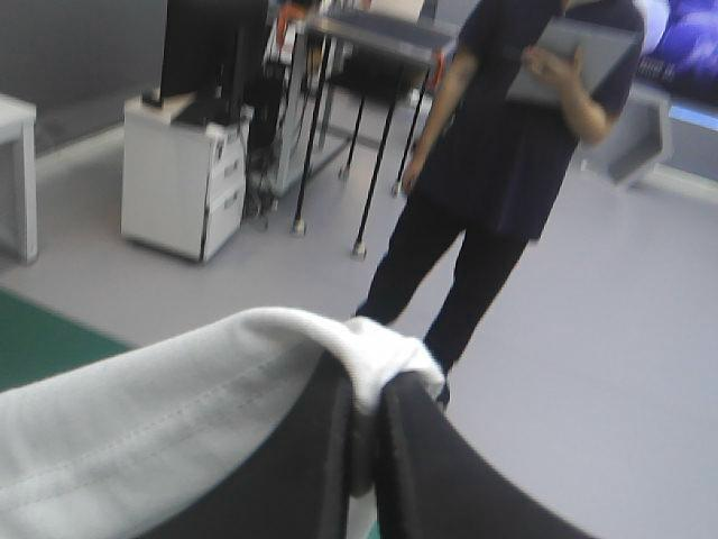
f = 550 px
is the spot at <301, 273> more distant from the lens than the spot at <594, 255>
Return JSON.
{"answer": false}
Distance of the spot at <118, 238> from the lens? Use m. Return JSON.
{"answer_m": 2.76}
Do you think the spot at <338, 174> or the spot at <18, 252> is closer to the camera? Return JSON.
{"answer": "spot at <18, 252>"}
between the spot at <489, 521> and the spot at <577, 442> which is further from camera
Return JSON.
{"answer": "spot at <577, 442>"}
